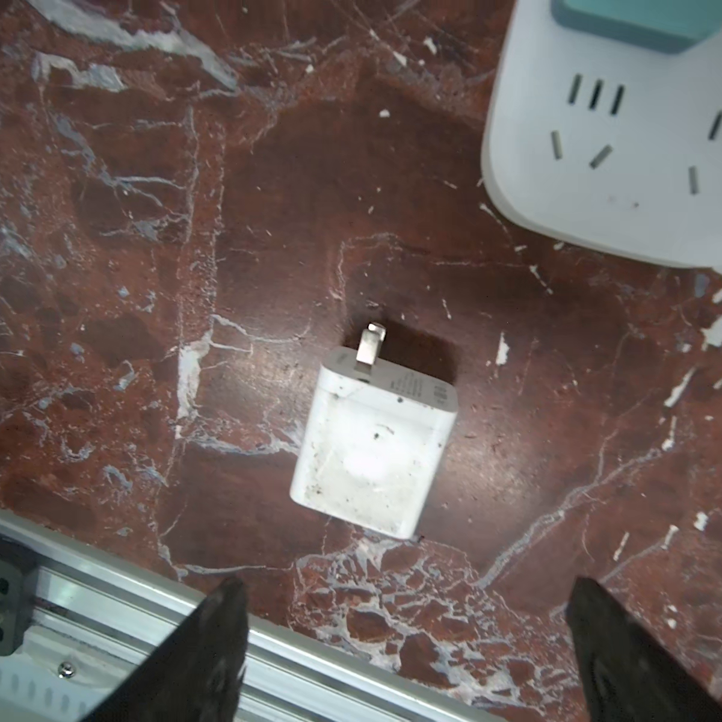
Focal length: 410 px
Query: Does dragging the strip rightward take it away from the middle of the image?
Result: yes
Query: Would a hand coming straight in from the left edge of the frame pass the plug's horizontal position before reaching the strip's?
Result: yes
